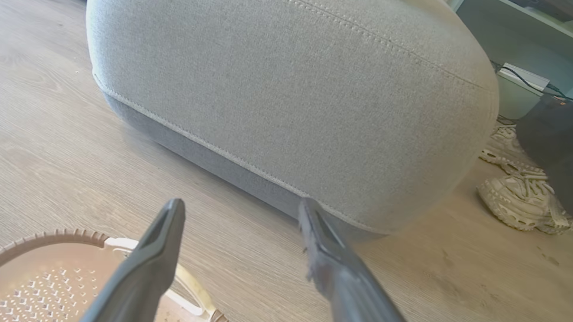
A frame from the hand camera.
**Okay, the surface at (177, 128) versus the surface at (102, 121): which one's closer to the camera?**
surface at (177, 128)

**Okay, the surface at (1, 306) versus the surface at (438, 53): which one's closer to the camera?**
surface at (1, 306)

**Okay, the surface at (54, 99) versus the surface at (291, 151): which one's closer to the camera?**
surface at (291, 151)

**Has the surface at (393, 15) got more than 21 centimeters of space between it and the camera? True or false?**
True.

**Give the 3D distance separating the surface at (438, 53) and the surface at (291, 151). I need it in centimetres.**
19.6

